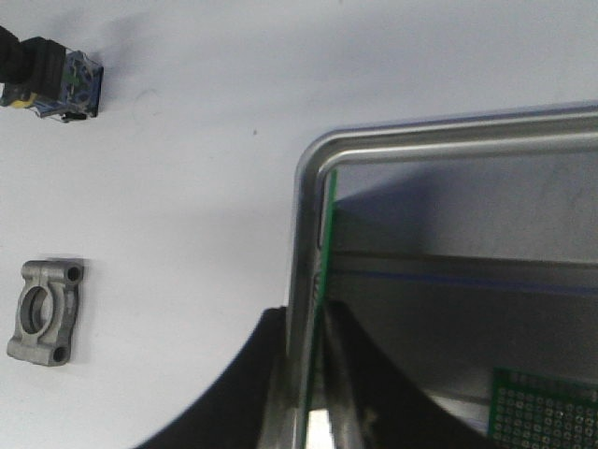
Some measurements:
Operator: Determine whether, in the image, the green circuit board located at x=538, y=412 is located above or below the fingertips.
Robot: Below.
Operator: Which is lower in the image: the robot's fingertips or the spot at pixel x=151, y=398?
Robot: The spot at pixel x=151, y=398.
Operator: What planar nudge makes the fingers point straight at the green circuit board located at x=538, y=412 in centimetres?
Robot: 7.0 centimeters to the right / 3.2 centimeters down.
